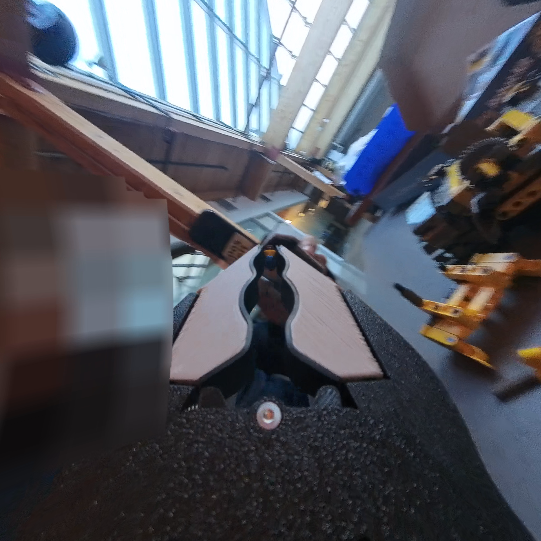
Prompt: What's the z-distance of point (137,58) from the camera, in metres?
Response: 3.22 m

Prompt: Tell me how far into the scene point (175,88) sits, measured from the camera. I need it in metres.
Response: 3.91 m

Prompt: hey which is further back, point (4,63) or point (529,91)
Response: point (4,63)

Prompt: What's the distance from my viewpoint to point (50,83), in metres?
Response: 1.71 m

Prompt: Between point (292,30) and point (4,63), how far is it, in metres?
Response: 5.71 m

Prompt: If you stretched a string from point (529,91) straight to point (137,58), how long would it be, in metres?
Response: 4.68 m

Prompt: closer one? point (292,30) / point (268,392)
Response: point (268,392)

